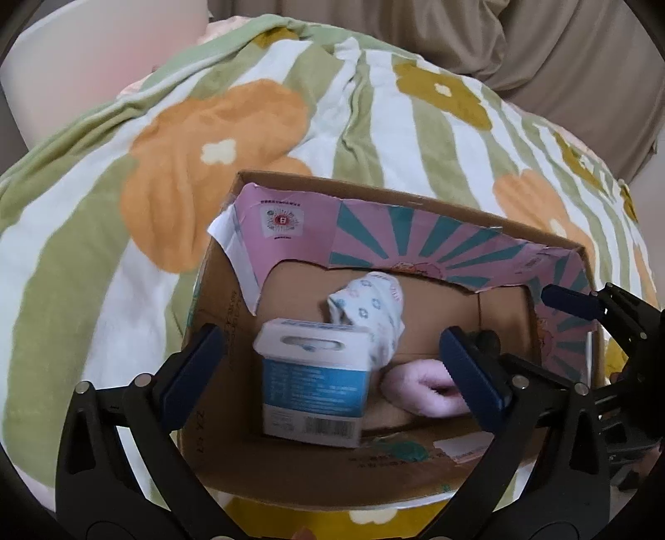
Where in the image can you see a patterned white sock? (374,312)
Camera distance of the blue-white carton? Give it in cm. 13.6 centimeters
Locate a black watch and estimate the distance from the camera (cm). I'd need a view that shows the black watch, and this one doesn't.
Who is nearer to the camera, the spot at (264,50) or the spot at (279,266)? The spot at (279,266)
